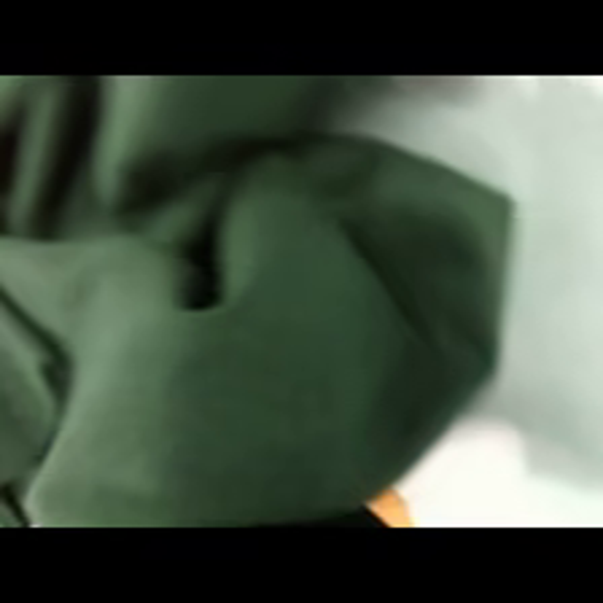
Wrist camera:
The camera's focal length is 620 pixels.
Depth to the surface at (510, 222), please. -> 0.119 meters
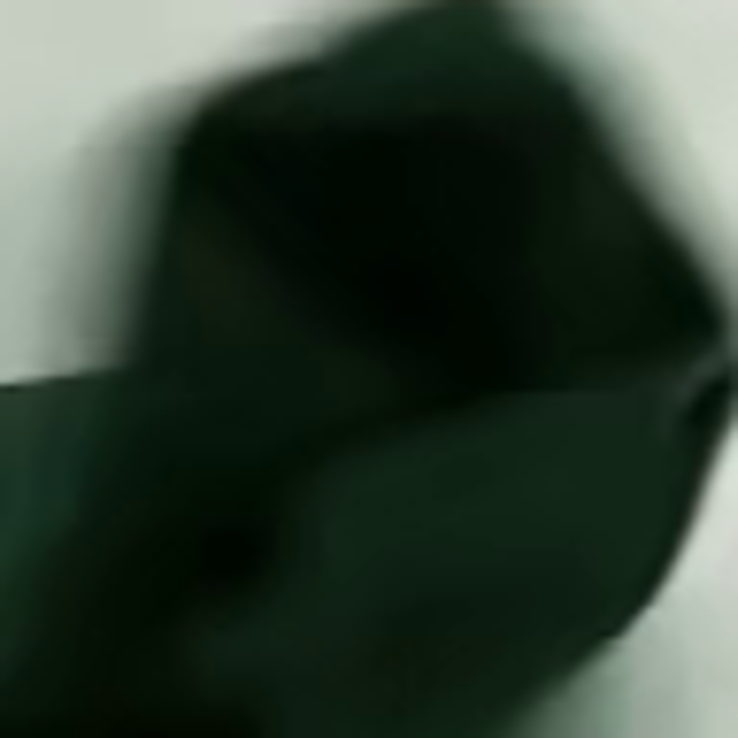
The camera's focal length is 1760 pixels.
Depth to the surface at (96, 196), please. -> 0.315 meters
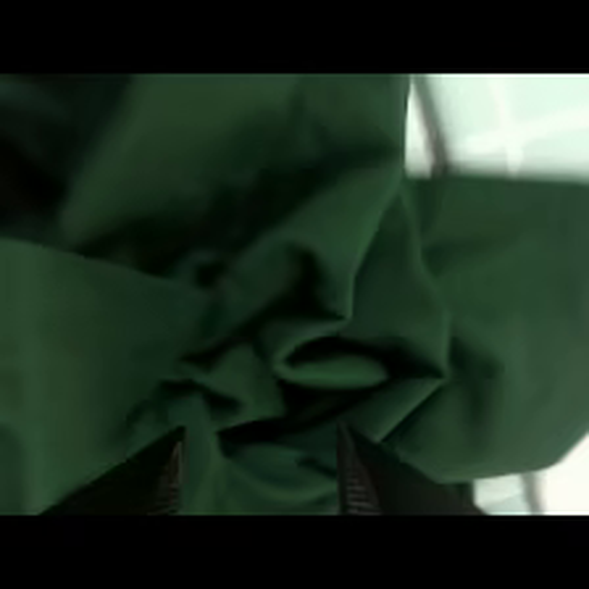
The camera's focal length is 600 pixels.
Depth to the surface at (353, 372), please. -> 0.269 meters
